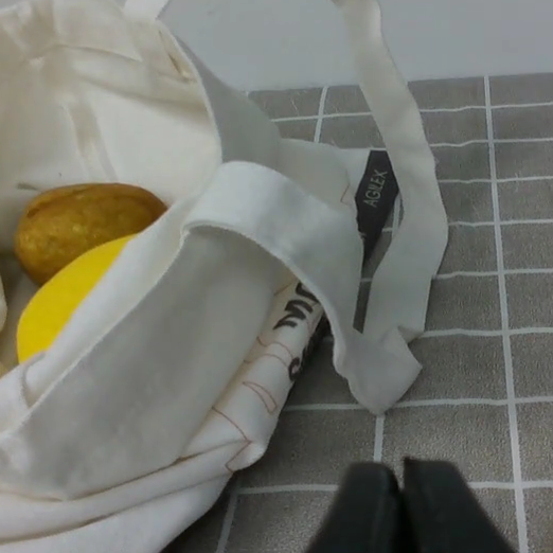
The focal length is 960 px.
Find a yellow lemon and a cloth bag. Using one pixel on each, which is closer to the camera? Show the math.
Yellow lemon: pixel (49, 309), depth ≈ 32.6 cm
Cloth bag: pixel (77, 444), depth ≈ 28.3 cm
Compare the depths: 28.3 < 32.6
Closer: cloth bag
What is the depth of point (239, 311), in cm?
31.5
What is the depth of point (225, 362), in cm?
31.3
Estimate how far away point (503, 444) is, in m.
0.34
